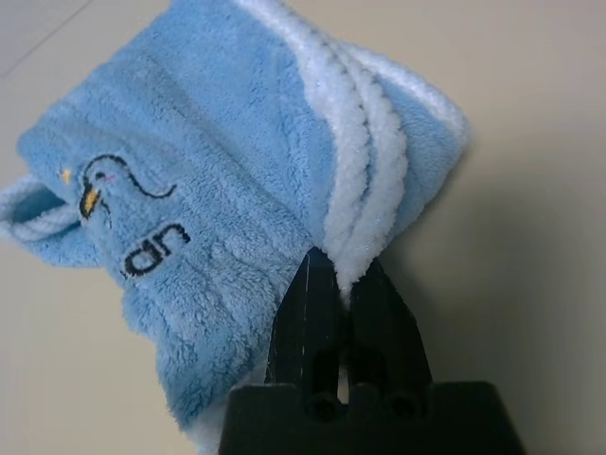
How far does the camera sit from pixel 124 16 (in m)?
0.271

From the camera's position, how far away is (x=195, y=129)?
0.466 feet

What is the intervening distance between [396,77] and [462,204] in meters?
0.052

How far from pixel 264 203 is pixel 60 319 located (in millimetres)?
112

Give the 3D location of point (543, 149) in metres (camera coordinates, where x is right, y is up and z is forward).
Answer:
(0.076, 0.024, 0.116)

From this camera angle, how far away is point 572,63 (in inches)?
4.87

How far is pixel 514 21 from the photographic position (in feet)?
0.459

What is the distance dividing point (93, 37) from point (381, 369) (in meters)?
0.311

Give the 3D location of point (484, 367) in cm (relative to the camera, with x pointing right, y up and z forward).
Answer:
(5.2, -3.9, 10.4)

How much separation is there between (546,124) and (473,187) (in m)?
0.030

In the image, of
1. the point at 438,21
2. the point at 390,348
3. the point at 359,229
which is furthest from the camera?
the point at 438,21

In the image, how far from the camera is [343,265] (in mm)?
104

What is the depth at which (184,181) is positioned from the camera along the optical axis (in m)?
0.131

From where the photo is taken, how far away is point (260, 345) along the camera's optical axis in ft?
0.349

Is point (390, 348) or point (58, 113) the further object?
point (58, 113)

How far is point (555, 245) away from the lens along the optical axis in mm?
104

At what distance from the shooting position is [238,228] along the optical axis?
4.86 inches

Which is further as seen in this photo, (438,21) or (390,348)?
(438,21)

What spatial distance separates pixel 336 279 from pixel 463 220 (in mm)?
49

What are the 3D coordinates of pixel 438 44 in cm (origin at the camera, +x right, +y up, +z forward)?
(5.6, 7.3, 14.9)

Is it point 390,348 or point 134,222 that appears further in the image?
point 134,222

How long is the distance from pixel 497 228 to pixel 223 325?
0.086m

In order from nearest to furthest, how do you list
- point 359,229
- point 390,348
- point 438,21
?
point 390,348, point 359,229, point 438,21
